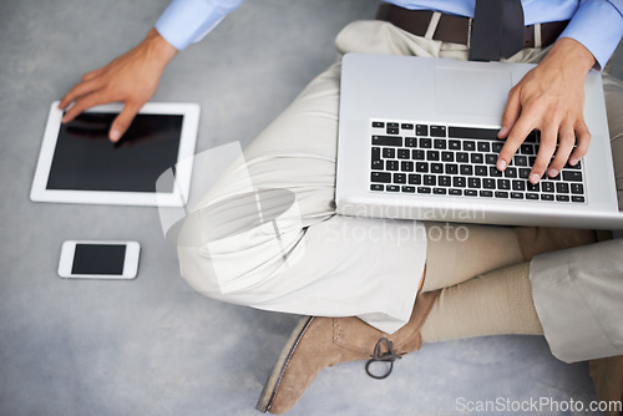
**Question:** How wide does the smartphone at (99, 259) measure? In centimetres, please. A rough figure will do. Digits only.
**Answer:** 5

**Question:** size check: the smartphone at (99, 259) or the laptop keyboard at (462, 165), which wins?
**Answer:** laptop keyboard

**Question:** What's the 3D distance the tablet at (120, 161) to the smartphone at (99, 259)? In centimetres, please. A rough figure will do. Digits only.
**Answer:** 15

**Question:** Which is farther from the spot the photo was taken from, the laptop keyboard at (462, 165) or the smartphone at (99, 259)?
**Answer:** smartphone

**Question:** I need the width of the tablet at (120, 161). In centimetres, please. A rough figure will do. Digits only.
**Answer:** 16

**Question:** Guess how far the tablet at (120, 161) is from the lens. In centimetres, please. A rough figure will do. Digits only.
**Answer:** 101

